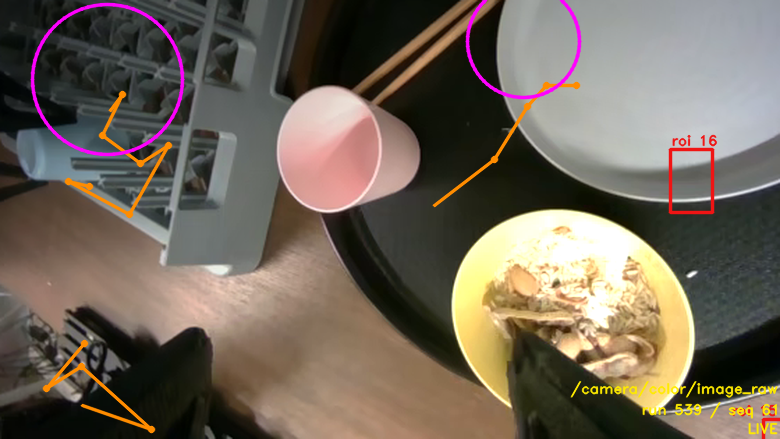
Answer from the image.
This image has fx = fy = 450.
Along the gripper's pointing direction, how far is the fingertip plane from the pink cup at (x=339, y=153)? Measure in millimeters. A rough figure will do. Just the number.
225
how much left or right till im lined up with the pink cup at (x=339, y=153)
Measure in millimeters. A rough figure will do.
left 14
